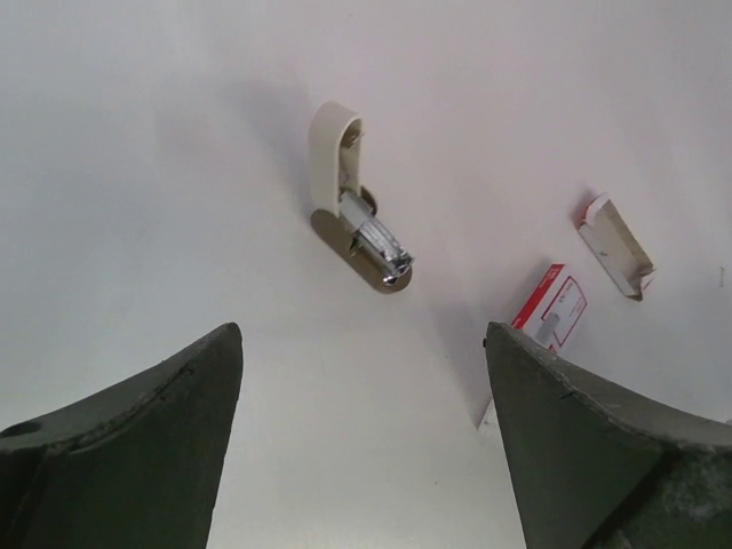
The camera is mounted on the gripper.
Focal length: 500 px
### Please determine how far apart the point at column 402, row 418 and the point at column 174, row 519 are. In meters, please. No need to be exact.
0.18 m

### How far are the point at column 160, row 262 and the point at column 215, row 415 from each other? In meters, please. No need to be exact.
Just about 0.13 m.

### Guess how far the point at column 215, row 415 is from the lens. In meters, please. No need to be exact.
Its depth is about 0.12 m.

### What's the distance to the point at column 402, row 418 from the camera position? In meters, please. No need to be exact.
0.26 m or so.

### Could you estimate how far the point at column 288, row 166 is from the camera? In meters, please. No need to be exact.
Close to 0.27 m.

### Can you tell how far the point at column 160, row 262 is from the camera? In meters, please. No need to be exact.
Around 0.23 m.

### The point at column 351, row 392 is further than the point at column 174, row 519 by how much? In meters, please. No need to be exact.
The gap is 0.16 m.

